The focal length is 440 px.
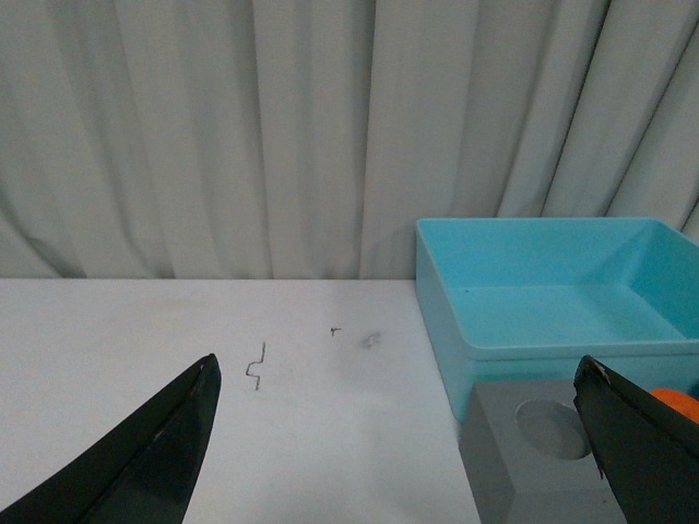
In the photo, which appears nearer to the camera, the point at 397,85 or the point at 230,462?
the point at 230,462

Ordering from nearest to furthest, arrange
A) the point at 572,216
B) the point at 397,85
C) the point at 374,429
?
the point at 374,429, the point at 397,85, the point at 572,216

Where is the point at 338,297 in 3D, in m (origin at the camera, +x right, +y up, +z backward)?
(-0.015, -0.038, -0.572)

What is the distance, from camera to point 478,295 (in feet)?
1.881

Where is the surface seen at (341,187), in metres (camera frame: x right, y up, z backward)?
(-0.010, 0.098, -0.524)

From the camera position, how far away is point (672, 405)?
318 millimetres

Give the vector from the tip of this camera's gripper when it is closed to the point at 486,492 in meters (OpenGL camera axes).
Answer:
(0.090, -0.141, -0.211)

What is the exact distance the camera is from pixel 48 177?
1.636 feet

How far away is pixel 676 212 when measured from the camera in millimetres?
560

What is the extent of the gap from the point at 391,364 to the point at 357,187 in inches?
8.33

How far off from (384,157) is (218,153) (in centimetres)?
18.9

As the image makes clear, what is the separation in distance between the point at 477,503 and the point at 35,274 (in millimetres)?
621

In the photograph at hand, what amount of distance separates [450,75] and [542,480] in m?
0.377

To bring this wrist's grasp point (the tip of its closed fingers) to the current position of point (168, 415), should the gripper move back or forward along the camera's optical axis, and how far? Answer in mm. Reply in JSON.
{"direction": "back", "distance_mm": 24}

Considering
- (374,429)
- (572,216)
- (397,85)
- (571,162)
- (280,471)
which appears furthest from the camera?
(572,216)

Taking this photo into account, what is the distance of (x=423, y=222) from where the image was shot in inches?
20.97

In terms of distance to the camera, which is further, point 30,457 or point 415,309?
point 415,309

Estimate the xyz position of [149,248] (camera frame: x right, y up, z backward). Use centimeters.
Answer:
(-26.6, 2.7, -57.7)

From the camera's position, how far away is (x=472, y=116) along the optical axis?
0.487 m

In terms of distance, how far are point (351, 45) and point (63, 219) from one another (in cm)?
40.6

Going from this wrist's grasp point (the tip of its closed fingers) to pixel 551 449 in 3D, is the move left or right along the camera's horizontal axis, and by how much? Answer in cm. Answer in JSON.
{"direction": "right", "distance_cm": 13.3}

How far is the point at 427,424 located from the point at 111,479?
372 millimetres

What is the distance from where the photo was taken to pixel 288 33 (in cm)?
41.5

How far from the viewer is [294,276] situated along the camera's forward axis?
0.604m

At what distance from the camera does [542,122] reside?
18.79 inches

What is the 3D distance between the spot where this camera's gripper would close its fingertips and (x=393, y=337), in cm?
40.7
